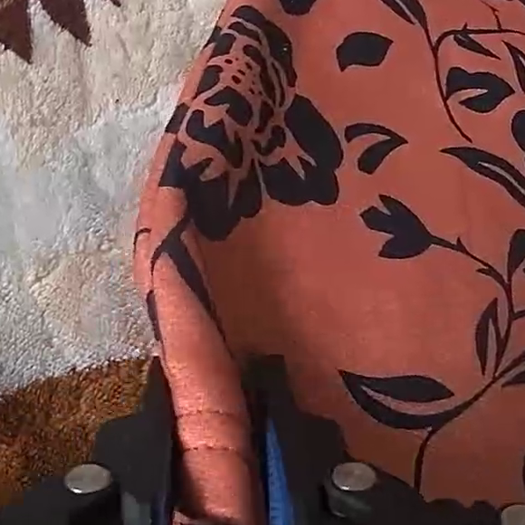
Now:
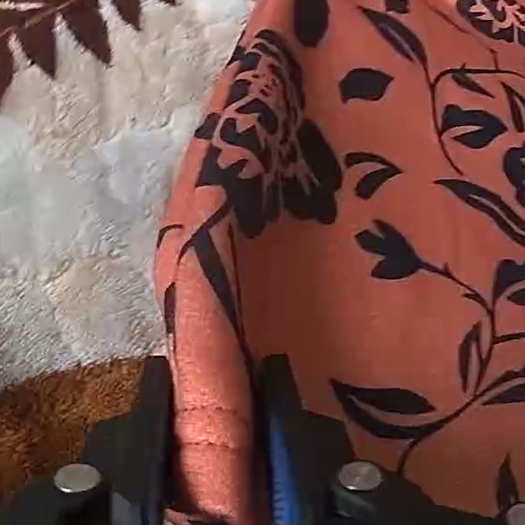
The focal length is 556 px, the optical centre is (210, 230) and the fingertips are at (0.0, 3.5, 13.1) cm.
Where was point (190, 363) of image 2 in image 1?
[183, 369]
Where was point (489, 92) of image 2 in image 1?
[493, 53]
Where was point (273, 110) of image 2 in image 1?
[247, 98]
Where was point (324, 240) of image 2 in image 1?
[326, 222]
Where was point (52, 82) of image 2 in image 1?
[27, 67]
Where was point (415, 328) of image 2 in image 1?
[429, 308]
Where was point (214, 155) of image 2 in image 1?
[178, 152]
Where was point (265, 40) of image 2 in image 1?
[243, 18]
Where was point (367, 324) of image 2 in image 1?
[378, 308]
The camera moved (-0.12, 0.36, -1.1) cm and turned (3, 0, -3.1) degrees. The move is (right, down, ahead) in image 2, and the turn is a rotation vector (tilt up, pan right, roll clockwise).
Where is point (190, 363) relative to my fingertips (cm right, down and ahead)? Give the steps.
Same point in image 1: (183, 369)
Lens distortion: small
Without the rotation = (183, 369) rotated by (-3, 0, 3.1) degrees = (174, 399)
Parallax in y = 399 - 363 = 36 px
Pixels from centre = 399 - 230 = 169 px
Depth = (focal length × move down - pixels from centre × move ahead) / parallax = (556 × 0.36 - 169 × (-1.1)) / 36 = (200.16 - (-185.9)) / 36 = 386.06 / 36 = 10.7 cm
Right of the camera = (x - centre x) × depth / focal length = (190 - 210) × 10.7 / 556 = -0.4 cm
Down from the camera = (y - centre y) × depth / focal length = (363 - 230) × 10.7 / 556 = 2.6 cm
Offset = (right, down, depth) - fingertips = (-0.4, 2.6, 10.7) - (0.0, 3.5, 13.1) = (-0.4, -0.9, -2.4) cm
Would the fingertips close on that exact spot? maybe
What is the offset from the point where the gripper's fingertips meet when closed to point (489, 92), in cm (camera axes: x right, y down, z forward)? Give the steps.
Same point in image 1: (493, 53)
Lens distortion: too large to triangulate
Depth ≈ 19.8 cm
Right of the camera ≈ 11.2 cm
Down from the camera ≈ -5.5 cm
Offset = (right, down, depth) - fingertips = (11.2, -5.5, 19.8) - (0.0, 3.5, 13.1) = (11.2, -9.0, 6.7) cm
Would the fingertips close on that exact spot? no
